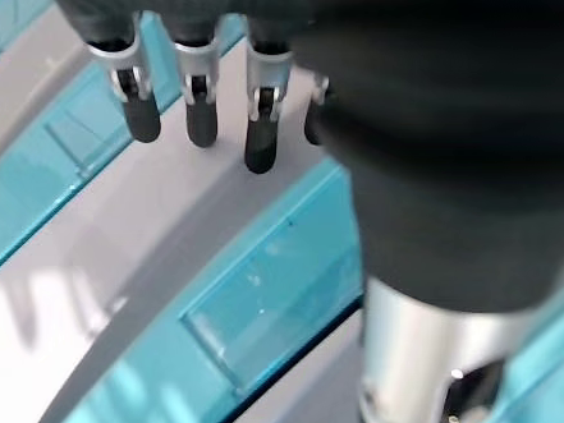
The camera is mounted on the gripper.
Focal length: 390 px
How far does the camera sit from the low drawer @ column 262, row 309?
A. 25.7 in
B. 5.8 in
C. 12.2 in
B
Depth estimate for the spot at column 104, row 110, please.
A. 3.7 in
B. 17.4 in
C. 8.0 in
C
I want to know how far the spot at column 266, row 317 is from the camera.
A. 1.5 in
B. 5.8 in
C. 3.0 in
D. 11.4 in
B
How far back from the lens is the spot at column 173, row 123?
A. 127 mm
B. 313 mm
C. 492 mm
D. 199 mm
D
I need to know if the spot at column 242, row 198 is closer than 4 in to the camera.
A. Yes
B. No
B
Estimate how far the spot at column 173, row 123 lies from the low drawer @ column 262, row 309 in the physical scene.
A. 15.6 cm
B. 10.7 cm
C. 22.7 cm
B
